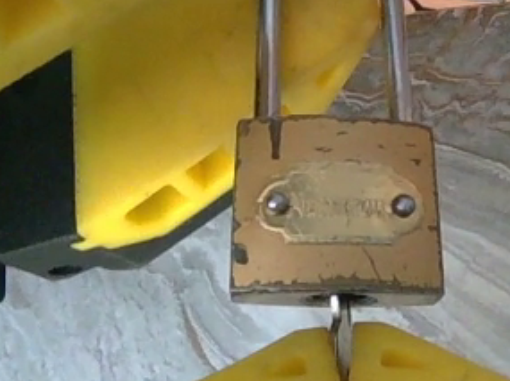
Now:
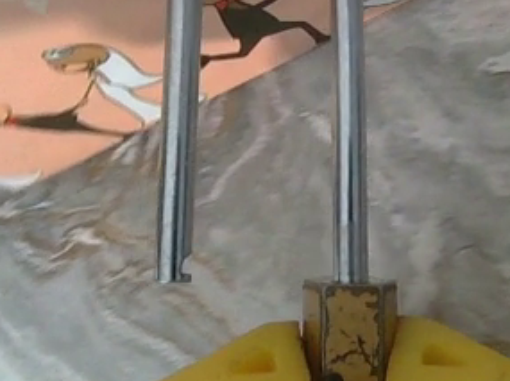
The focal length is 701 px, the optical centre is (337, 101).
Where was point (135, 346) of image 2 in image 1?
[460, 167]
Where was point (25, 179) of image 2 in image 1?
hidden
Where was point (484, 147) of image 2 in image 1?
out of view
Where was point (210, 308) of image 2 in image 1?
out of view
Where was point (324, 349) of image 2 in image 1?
on the gripper
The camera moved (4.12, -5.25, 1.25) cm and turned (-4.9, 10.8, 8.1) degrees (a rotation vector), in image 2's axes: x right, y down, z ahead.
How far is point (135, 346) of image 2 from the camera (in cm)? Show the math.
Same point in image 1: (460, 167)
Lens distortion: small
With the camera's turn undone = (460, 167) rotated by (4.9, -10.8, -8.1) degrees = (330, 98)
Shift in y = 98 - 346 = -248 px
Pixels from centre = 98 - 101 = -3 px
Depth = (focal length * move down - pixels from centre * move ahead) / shift = (701 * (-5.25) - (-3) * 1.25) / (-248) = (-3680.25 - (-3.75)) / (-248) = -3676.5 / (-248) = 14.8 cm
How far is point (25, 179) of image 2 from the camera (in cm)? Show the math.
Same point in image 1: hidden, so can't triangulate
Depth ≈ 17.3 cm
